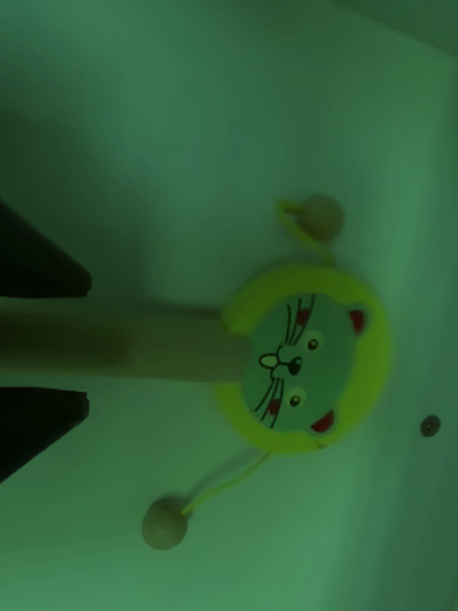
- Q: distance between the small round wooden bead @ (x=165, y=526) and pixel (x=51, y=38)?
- ~0.131 metres
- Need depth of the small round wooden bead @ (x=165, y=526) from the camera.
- ~0.158 metres
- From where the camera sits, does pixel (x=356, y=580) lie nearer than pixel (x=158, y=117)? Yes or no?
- no
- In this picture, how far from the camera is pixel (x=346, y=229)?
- ~0.164 metres
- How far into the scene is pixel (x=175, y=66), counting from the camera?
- ~0.136 metres
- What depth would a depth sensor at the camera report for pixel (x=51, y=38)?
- ~0.125 metres
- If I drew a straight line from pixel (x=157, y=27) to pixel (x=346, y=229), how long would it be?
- ~0.075 metres
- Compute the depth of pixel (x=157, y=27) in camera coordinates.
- ~0.132 metres
